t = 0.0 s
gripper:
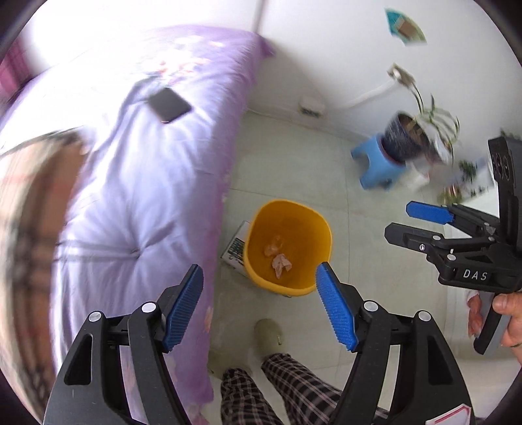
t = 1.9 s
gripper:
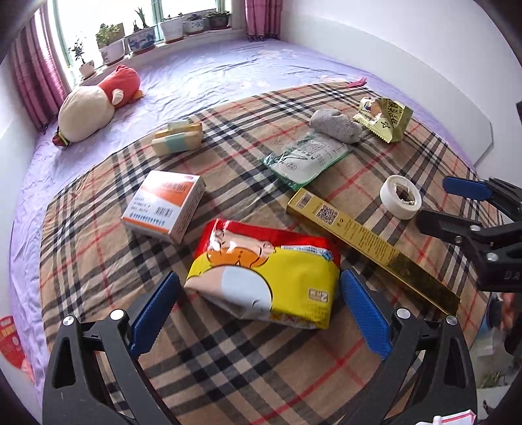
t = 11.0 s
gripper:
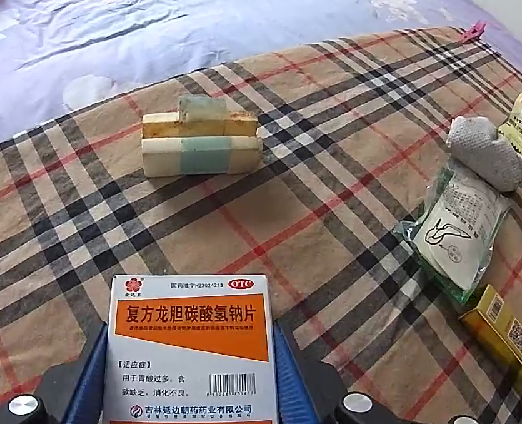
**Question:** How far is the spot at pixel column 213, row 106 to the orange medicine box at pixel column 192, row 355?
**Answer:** That's roughly 10.2 centimetres.

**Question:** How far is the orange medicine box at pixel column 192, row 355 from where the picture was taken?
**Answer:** Its depth is about 10.3 centimetres.

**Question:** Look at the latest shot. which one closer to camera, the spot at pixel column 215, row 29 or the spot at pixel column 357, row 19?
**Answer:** The spot at pixel column 215, row 29 is closest.

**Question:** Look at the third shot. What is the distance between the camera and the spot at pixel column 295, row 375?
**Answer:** It's about 9.1 centimetres away.

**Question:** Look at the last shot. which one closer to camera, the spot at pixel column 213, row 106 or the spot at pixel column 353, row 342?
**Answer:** The spot at pixel column 353, row 342, it seems.

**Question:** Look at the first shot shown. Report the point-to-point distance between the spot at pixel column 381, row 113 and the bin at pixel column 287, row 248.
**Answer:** It's about 96.9 centimetres.

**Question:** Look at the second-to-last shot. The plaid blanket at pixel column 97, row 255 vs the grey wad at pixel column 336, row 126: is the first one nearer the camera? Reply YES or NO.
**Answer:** YES.

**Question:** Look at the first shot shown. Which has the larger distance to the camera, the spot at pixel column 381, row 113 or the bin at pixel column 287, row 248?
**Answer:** The spot at pixel column 381, row 113 is more distant.

